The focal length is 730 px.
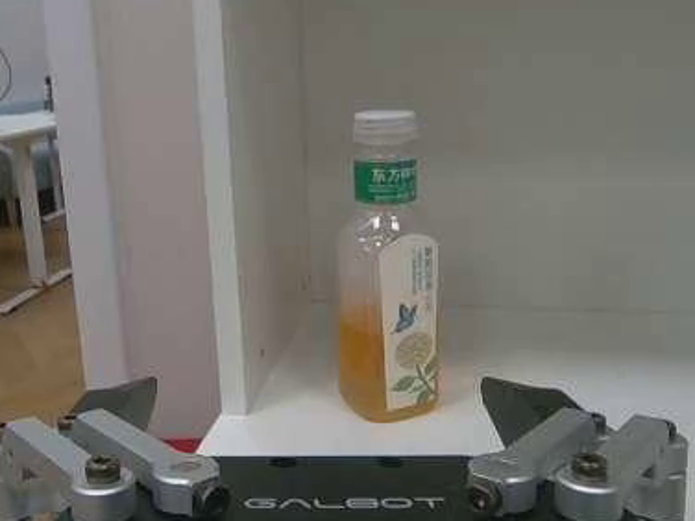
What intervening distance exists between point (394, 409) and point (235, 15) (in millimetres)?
277

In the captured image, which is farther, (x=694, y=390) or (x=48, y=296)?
(x=48, y=296)

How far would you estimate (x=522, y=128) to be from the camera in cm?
65.4

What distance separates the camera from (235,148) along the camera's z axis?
46.3 cm

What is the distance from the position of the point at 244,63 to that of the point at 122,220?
328 mm

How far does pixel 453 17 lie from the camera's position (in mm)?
635

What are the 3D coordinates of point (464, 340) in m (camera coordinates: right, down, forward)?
(0.097, 0.066, 0.625)

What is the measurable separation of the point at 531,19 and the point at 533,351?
28.1 centimetres

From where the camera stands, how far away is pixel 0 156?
3893mm

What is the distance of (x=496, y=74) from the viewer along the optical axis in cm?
64.4

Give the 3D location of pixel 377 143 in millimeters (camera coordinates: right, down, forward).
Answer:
(18, -74, 456)

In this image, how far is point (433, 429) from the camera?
488 mm

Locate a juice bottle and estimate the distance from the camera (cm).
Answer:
(389,268), 46.2 cm

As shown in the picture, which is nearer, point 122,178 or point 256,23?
point 256,23

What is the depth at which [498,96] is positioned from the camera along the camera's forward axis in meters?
0.65

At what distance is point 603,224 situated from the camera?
2.193 ft

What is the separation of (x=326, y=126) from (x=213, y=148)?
24.2cm

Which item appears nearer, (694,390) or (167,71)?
(694,390)
